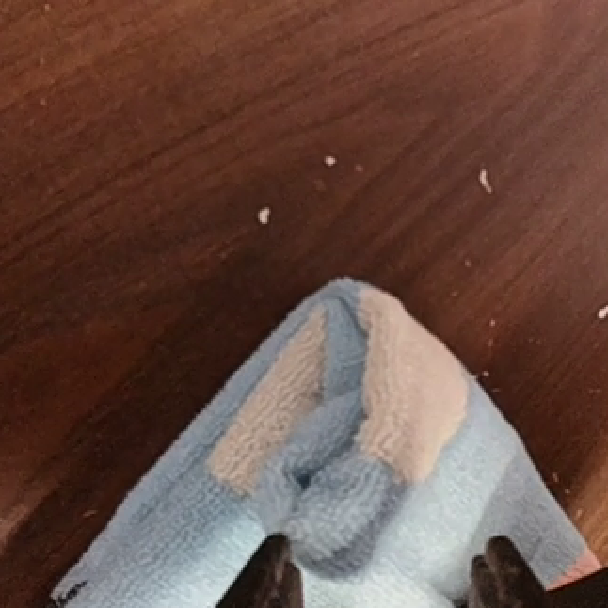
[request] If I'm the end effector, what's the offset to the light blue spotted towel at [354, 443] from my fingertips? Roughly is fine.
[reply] 1 centimeter to the left, then 0 centimeters up, then 3 centimeters forward
